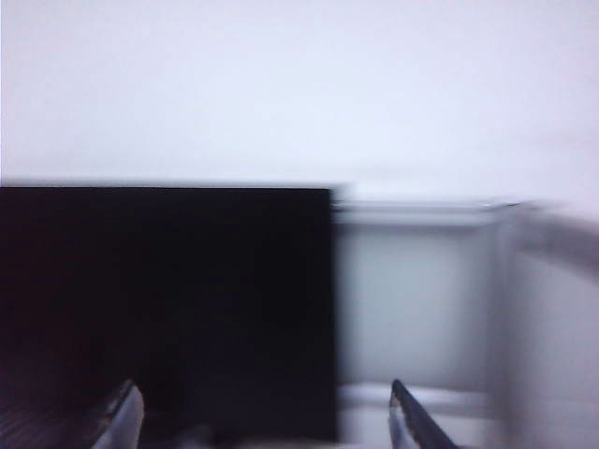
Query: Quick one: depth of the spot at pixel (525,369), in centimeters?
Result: 54.6
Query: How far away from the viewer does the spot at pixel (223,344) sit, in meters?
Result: 0.526
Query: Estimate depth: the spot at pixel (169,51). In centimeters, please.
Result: 60.6
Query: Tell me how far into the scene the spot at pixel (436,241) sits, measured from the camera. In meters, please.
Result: 0.630
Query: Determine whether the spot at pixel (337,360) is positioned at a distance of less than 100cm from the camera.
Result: Yes
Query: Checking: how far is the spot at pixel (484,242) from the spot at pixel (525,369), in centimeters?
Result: 17.3
